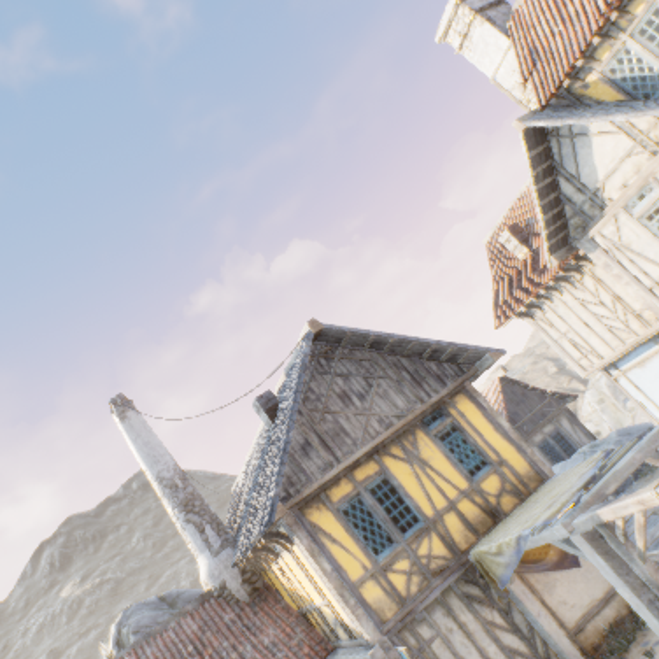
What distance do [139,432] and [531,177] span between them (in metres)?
12.8

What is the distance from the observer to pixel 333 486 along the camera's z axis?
39.3 ft

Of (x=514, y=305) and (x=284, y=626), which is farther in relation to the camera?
(x=514, y=305)

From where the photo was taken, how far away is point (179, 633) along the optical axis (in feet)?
44.8

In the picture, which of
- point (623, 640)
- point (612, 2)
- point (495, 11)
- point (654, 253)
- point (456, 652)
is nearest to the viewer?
point (456, 652)

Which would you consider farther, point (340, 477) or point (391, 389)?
point (391, 389)

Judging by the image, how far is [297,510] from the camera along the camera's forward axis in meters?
11.4

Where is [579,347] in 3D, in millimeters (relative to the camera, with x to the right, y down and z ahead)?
(7781, 733, 19620)

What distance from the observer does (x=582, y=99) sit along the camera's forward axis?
590 inches

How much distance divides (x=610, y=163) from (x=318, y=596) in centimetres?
1224

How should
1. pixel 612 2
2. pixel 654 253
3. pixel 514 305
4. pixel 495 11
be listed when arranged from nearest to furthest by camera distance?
pixel 612 2
pixel 654 253
pixel 495 11
pixel 514 305

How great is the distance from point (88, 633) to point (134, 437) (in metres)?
72.0

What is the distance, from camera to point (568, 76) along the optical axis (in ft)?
48.6

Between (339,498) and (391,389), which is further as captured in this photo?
(391,389)

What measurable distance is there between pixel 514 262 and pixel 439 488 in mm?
10798

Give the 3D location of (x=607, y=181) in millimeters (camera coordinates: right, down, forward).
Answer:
(6538, -3488, 15271)

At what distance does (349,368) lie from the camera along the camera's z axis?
13.4 m

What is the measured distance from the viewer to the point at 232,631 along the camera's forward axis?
13586 mm

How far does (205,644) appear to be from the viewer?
13.3 m

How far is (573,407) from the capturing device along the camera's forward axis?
62177 mm

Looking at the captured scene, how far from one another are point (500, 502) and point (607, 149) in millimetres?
8700

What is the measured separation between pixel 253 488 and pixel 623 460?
8405 mm

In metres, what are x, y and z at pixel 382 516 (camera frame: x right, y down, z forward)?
(1.04, 3.99, 11.90)
